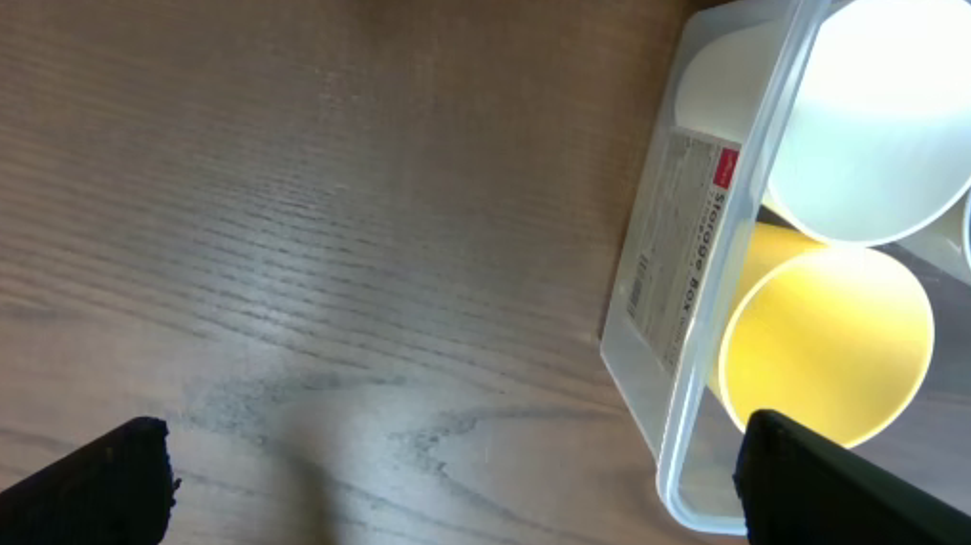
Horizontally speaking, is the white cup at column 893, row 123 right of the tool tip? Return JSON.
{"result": true}
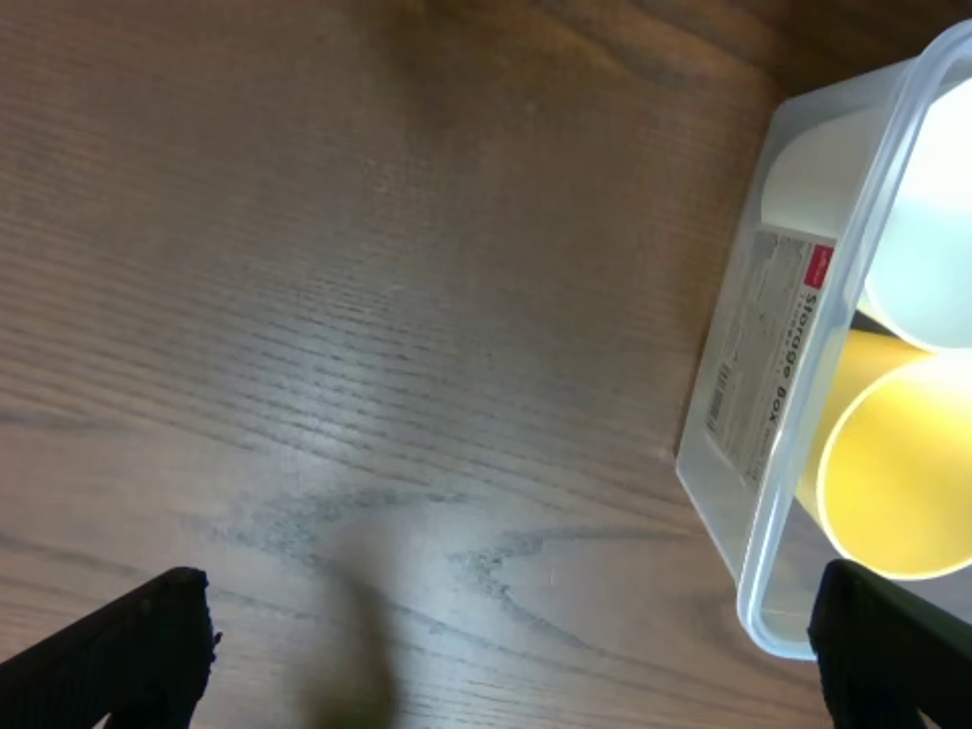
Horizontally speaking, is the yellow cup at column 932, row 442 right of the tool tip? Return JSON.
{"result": true}
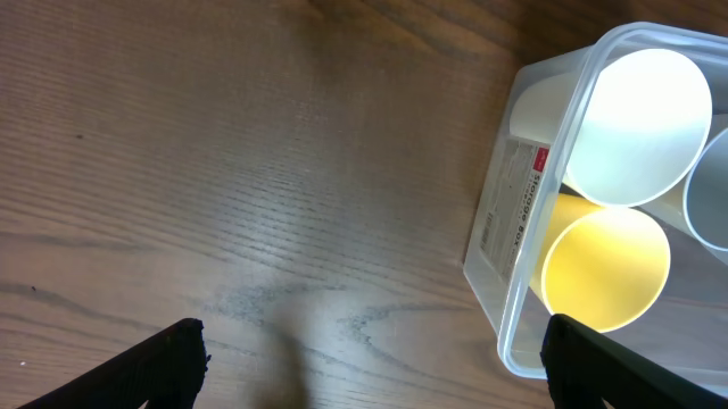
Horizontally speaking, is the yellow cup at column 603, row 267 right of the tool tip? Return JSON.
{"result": true}
